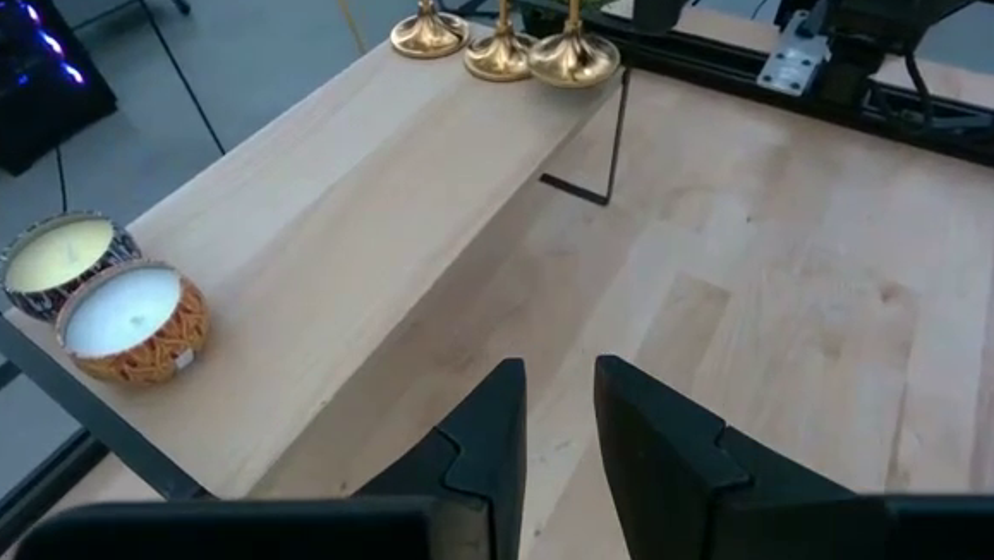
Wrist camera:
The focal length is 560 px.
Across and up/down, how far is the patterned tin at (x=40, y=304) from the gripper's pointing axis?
0.239 metres to the left / 0.049 metres down
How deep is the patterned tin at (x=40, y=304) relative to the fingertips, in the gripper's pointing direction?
approx. 0.152 metres
